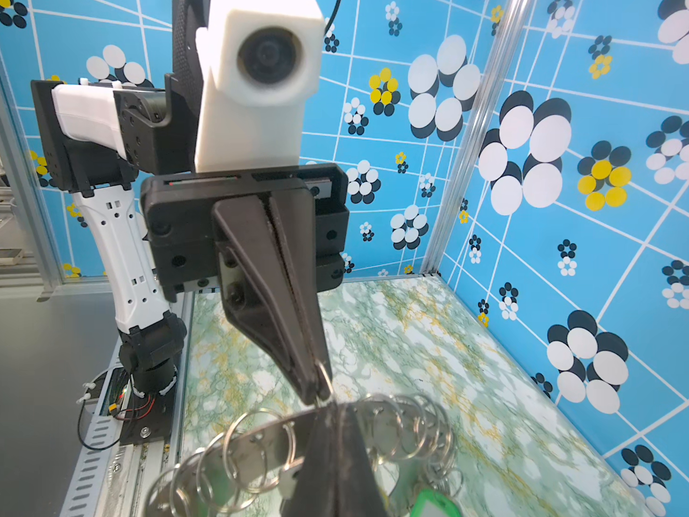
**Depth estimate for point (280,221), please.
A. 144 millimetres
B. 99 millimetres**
A.

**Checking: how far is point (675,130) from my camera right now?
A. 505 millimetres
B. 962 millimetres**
A.

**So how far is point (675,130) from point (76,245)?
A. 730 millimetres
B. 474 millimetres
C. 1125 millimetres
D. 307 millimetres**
C.

